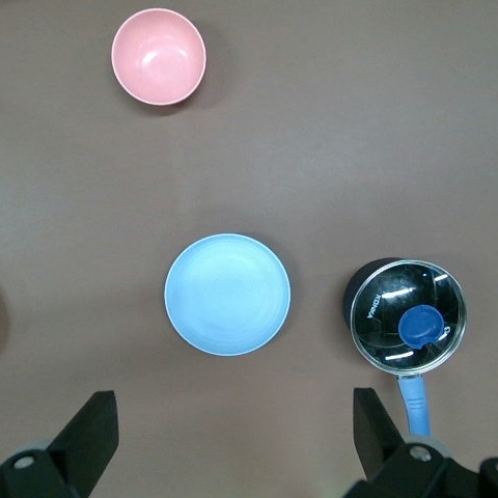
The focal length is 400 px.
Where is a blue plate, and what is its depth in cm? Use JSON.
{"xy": [228, 295], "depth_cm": 65.5}
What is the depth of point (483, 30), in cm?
62.4
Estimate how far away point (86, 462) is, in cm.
12.4
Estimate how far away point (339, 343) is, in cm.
66.8
